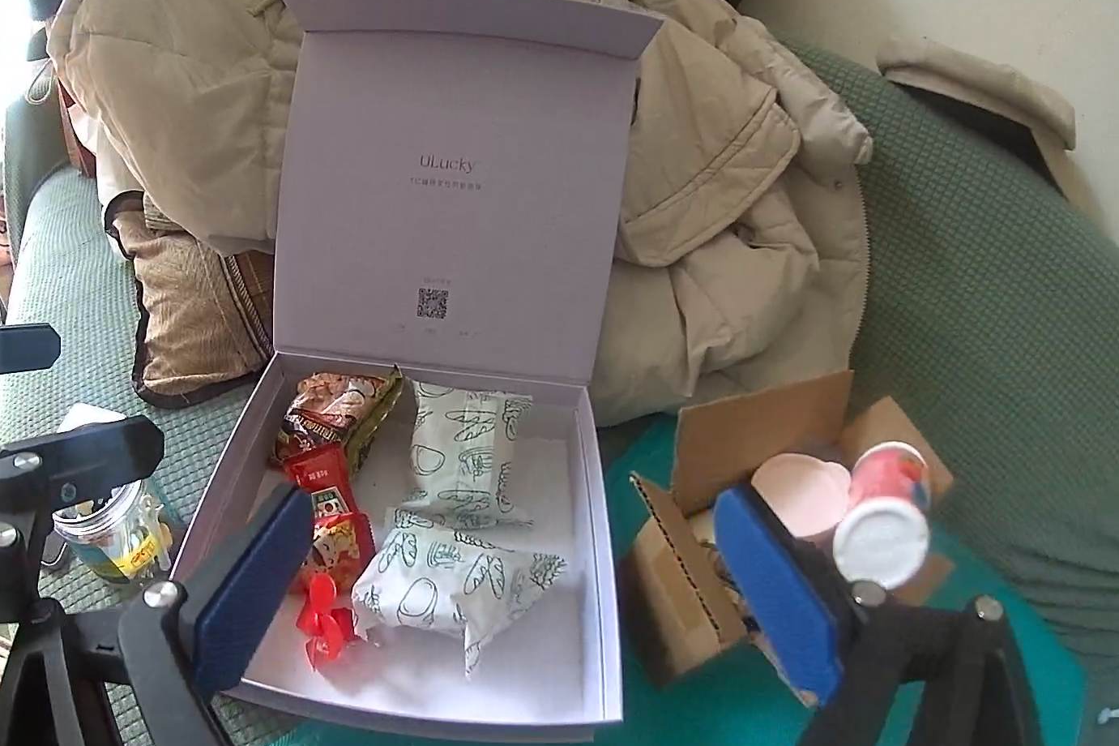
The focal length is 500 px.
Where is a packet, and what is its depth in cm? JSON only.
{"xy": [466, 432], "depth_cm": 29.7}
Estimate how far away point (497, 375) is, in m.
0.33
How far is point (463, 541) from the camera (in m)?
0.25
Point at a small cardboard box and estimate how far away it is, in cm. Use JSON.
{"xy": [681, 619], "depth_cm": 21.0}
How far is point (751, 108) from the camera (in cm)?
33.4
